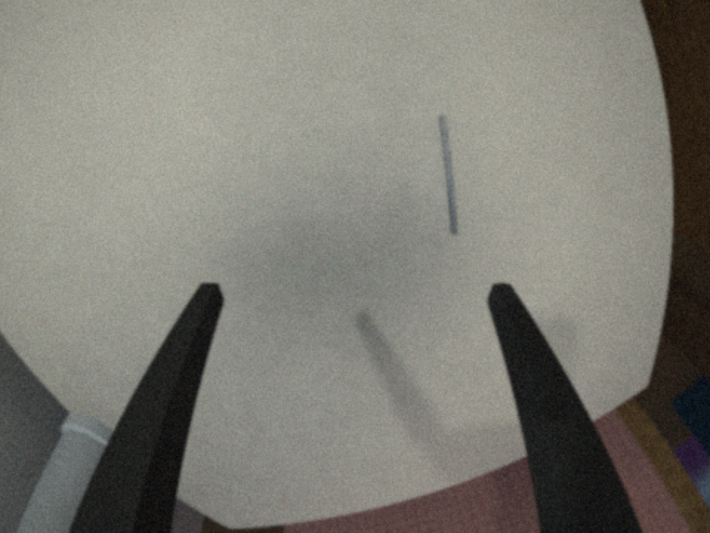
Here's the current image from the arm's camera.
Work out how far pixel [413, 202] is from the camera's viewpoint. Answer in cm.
Around 18.5 centimeters.
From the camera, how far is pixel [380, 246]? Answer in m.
The camera is 0.196 meters from pixel [380, 246].
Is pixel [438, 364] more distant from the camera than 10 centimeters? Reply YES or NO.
YES
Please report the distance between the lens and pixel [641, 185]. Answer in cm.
Close to 18.5 centimeters.
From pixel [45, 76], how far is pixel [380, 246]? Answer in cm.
The distance is about 24.8 centimeters.
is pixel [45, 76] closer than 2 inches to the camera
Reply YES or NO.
NO
